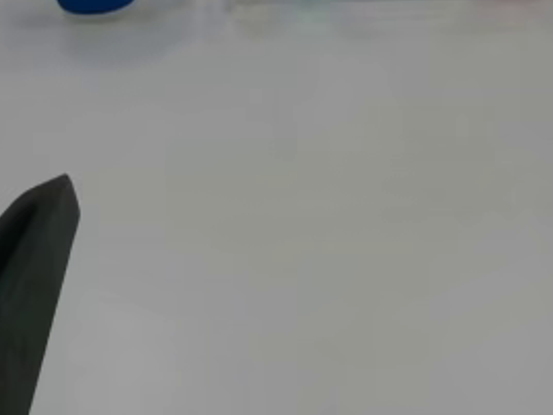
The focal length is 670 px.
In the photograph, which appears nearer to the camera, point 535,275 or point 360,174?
point 535,275

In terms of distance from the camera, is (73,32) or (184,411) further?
(73,32)

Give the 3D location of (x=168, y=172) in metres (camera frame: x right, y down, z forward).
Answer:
(-0.058, -0.019, 0.358)

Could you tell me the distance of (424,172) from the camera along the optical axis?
352mm

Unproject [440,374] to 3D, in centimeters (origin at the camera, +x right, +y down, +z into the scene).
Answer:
(6.5, 6.6, 26.1)

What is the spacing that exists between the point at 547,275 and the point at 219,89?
8.78 inches

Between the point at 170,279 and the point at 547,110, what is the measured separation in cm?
24.4

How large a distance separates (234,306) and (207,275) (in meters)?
0.023

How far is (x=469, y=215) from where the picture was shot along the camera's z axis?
32.7 centimetres

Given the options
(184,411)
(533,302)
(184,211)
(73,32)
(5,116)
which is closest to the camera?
(184,411)

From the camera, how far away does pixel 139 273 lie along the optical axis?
0.305 metres

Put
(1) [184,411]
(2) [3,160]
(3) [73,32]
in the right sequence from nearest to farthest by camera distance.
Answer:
(1) [184,411]
(2) [3,160]
(3) [73,32]

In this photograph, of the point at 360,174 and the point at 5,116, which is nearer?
the point at 360,174

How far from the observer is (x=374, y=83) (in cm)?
41.8

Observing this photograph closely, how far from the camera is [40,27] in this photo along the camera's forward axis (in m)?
0.483

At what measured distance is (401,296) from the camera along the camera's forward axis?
291 mm

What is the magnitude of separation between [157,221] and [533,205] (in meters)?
0.187

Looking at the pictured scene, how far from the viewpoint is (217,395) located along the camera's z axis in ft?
0.843

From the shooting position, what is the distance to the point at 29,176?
359mm

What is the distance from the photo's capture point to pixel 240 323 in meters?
0.283

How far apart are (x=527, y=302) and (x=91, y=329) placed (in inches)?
7.37

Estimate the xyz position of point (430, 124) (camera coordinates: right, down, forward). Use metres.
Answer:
(0.089, -0.047, 0.384)

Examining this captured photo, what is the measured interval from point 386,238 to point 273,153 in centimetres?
8.7
